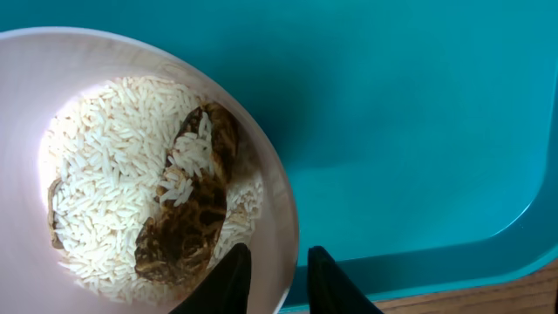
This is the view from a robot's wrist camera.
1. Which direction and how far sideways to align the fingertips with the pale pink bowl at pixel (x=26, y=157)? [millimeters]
97 mm left
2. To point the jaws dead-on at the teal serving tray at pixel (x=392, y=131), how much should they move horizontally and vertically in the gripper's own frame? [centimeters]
5.2 cm right and 2.7 cm up
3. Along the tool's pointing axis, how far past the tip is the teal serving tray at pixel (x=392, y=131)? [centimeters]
4.9 cm
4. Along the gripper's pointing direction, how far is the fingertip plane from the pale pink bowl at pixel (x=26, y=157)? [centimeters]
2.6 cm
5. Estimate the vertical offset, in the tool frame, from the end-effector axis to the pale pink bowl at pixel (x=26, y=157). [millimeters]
25 mm up
